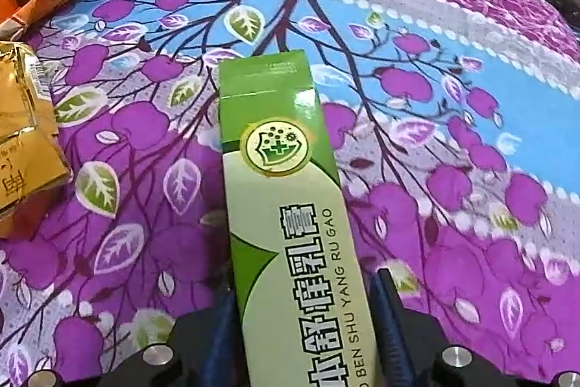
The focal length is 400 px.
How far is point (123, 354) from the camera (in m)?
0.12
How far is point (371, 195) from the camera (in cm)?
15.9
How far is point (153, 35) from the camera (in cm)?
19.1
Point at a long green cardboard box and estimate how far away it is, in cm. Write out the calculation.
Position in the image: (302, 254)
Edges: (239, 312), (365, 287)
Span in pixels = √((365 − 239)² + (312 − 287)²) = 128 px
Real span ≈ 3.6 cm
Depth = focal length × real span ÷ span in pixels = 400 × 3.6 ÷ 128 = 11.2 cm
